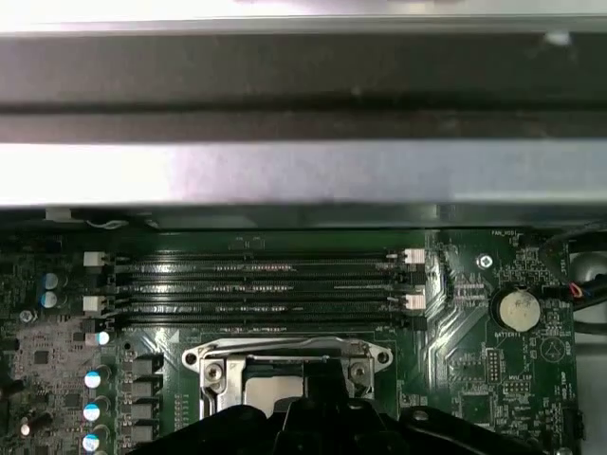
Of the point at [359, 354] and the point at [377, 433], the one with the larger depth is the point at [359, 354].
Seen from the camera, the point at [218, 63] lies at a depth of 3.9 cm.
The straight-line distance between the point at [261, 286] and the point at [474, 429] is 11.1 cm.
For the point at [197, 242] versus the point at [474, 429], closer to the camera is the point at [474, 429].
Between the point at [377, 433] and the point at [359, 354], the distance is 8.6 cm.
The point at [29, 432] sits 17.1 cm from the camera.
